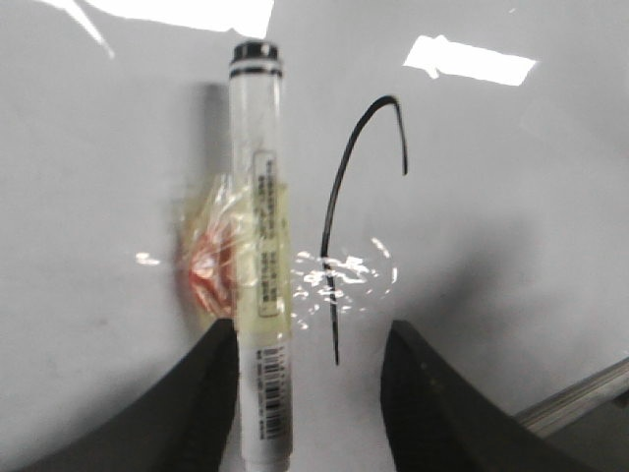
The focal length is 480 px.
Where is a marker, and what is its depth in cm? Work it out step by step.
Position in the image: (258, 216)
Edge pixels: (234, 257), (288, 255)
Apparent size = sqrt((288 - 234)^2 + (257 - 255)^2) = 54 px
Physical size ≈ 1.4 cm
Distance from the camera = focal length * physical size / apparent size = 480 * 1.4 / 54 = 12.4 cm
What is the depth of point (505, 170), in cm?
22.5
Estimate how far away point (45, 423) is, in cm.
12.3
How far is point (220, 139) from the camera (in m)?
0.14
